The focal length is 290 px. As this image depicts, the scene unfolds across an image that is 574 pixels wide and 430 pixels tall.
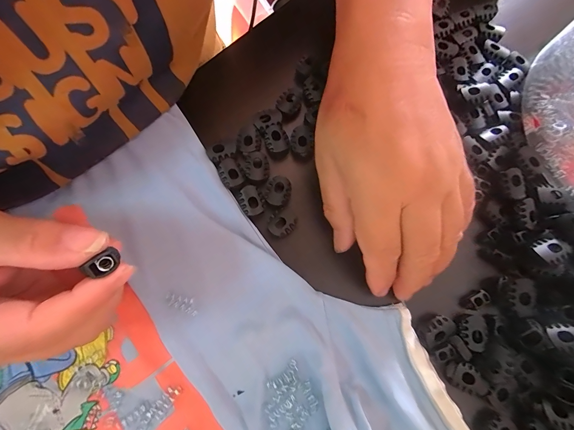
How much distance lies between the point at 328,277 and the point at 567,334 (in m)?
0.145

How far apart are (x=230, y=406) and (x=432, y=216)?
0.163 meters

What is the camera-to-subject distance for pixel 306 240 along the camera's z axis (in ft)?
0.759

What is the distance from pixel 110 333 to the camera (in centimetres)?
18.6

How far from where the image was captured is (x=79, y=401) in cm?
17.5

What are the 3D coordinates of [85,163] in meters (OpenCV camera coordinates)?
(-0.137, -0.035, 0.197)

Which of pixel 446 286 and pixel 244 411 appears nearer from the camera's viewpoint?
pixel 244 411

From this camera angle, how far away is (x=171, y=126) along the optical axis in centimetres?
21.6

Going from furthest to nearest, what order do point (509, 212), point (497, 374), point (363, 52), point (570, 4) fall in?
point (570, 4) → point (509, 212) → point (497, 374) → point (363, 52)

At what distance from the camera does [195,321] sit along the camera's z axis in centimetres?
18.6

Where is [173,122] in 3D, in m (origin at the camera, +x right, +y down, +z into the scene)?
(-0.085, -0.069, 0.217)

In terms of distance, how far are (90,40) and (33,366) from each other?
0.192 m

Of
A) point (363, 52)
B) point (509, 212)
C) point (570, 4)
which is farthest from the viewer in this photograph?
point (570, 4)

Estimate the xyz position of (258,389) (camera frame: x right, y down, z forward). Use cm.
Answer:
(-1.8, 10.8, 18.0)

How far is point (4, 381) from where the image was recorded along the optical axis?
17.8cm

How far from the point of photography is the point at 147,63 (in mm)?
173

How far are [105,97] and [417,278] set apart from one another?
0.205 m

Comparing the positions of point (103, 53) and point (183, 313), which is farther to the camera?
point (183, 313)

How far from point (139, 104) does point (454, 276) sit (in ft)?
0.834

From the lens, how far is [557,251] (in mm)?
178

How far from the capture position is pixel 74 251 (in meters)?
0.128

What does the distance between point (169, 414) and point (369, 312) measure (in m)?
0.136
